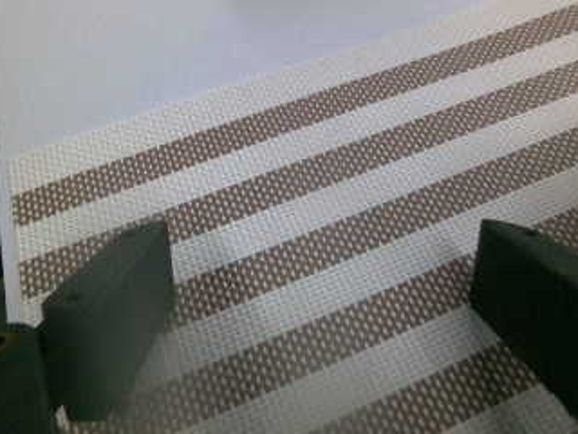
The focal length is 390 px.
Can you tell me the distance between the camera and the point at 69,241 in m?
0.112

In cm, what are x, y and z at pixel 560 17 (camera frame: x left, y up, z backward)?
(-10.2, 7.5, -14.7)

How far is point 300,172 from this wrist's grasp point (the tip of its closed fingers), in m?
0.024

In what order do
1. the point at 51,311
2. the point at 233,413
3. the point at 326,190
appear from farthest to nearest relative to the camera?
the point at 326,190
the point at 233,413
the point at 51,311

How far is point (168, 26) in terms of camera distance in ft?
0.493

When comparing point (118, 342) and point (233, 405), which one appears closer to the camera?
point (118, 342)

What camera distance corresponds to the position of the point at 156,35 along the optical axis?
0.149 meters

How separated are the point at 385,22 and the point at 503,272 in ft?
0.359

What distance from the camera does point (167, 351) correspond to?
0.099 metres

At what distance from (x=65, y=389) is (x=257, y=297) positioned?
1.96 inches

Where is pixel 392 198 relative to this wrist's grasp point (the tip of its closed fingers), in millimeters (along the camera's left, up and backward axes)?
(-23, 14, -4)

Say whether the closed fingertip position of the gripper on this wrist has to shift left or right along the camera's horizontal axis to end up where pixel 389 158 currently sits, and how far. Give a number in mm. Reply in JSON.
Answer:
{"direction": "right", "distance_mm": 23}

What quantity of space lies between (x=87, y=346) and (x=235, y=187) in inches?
2.60

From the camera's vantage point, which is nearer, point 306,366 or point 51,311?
point 51,311

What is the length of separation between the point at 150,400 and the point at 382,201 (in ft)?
0.266

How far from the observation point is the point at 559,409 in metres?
0.092

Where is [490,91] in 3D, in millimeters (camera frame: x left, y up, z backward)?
(-68, 42, -132)

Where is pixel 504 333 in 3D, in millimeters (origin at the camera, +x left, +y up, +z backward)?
(-44, -24, -80)

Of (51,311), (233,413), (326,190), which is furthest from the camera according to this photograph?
(326,190)

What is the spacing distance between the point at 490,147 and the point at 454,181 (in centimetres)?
1.8

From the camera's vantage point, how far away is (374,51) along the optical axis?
142 millimetres

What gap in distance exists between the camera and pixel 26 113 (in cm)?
13.4

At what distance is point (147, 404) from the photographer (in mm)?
94

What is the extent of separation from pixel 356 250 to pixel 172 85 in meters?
0.086

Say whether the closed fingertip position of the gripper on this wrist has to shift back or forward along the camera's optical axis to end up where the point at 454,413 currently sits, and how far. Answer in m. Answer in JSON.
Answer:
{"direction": "back", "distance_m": 0.020}

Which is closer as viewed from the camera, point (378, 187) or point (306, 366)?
point (306, 366)

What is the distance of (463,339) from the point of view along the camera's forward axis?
0.325 ft
